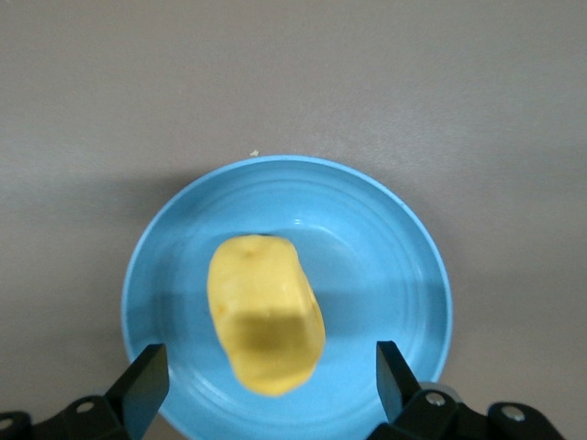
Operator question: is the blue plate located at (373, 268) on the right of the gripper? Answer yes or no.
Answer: yes
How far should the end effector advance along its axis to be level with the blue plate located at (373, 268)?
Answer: 61 millimeters.
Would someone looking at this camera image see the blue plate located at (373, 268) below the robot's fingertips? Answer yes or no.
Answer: No.
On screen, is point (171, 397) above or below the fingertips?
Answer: Below.
